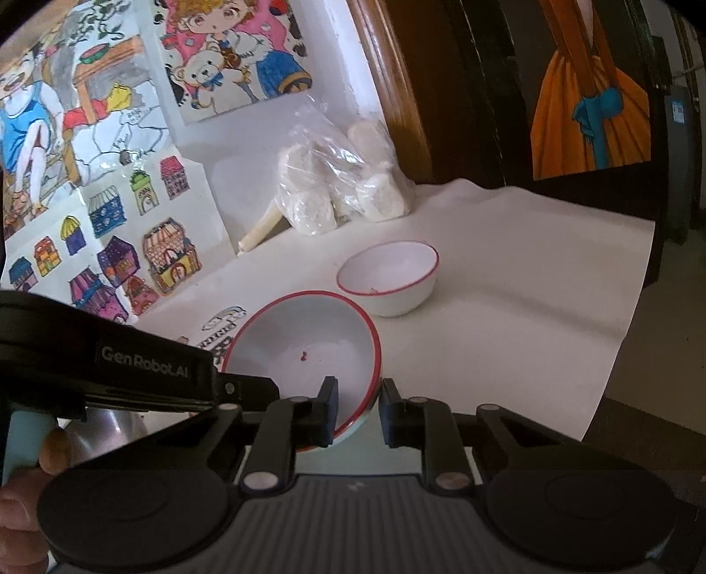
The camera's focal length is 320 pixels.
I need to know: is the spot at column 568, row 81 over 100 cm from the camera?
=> No.
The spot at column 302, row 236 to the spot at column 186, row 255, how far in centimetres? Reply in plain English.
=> They're about 18.9 cm apart.
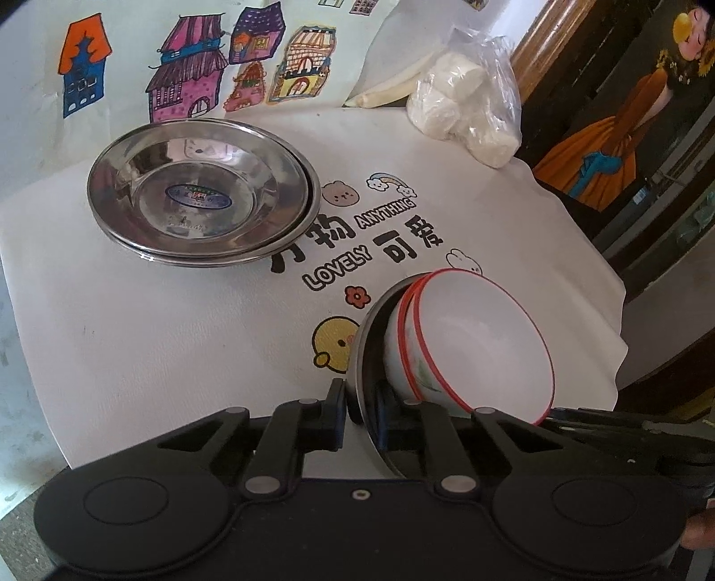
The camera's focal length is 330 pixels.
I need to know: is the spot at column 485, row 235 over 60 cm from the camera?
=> No.
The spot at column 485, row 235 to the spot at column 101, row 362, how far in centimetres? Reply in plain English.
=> They're about 37.4 cm apart.
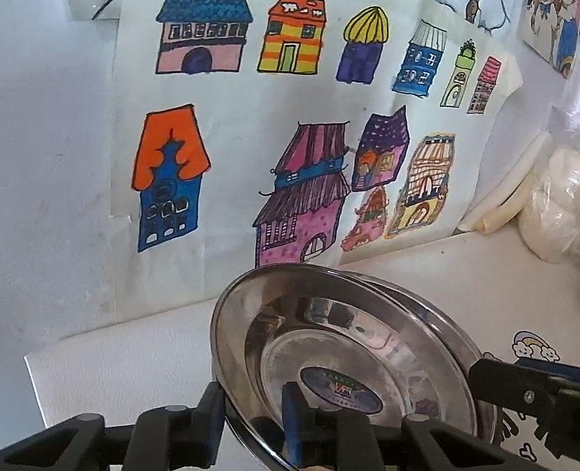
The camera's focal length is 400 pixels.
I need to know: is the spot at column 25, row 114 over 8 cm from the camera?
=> Yes.
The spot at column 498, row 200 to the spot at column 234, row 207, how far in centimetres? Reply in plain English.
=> They're about 36.5 cm apart.
